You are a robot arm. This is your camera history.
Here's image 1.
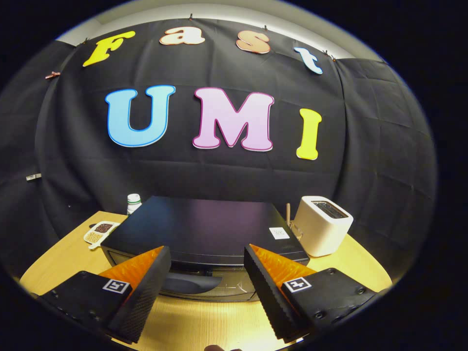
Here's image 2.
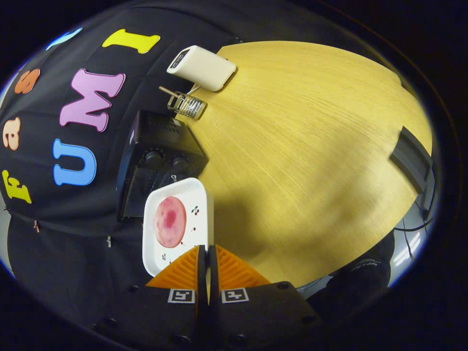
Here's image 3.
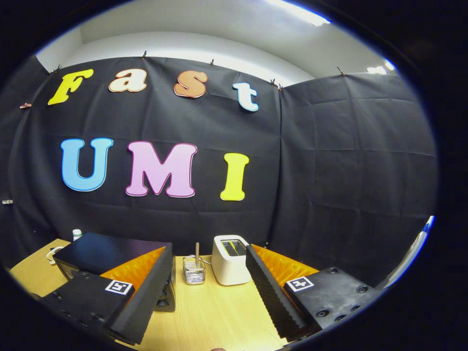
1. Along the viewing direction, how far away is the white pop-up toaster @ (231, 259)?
Estimated at 415 mm.
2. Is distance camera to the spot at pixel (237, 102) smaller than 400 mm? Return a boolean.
False
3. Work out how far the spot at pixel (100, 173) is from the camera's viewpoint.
I'd say 623 mm.
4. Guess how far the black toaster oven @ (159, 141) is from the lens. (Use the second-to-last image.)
Looks like 305 mm.
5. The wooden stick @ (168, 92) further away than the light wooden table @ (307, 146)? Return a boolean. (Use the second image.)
True
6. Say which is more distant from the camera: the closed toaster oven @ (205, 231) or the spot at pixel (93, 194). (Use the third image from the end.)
The spot at pixel (93, 194) is further.
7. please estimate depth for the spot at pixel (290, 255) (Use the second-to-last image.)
About 212 mm.
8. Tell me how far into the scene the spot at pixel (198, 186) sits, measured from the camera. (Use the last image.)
I'd say 883 mm.
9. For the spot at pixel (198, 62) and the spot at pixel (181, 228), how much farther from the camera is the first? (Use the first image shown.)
Roughly 294 mm farther from the camera.
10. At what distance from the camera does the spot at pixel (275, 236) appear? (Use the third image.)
Approximately 1082 mm.
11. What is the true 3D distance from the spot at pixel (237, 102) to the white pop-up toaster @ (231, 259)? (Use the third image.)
My estimate is 1065 mm.
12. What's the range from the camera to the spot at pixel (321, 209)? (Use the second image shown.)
Around 198 mm.
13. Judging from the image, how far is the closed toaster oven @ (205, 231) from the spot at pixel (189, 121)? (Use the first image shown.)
Straight line: 537 mm.
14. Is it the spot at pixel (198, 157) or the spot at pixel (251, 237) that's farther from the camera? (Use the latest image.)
The spot at pixel (251, 237) is further.
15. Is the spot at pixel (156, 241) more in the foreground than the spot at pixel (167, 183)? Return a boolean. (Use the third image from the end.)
True
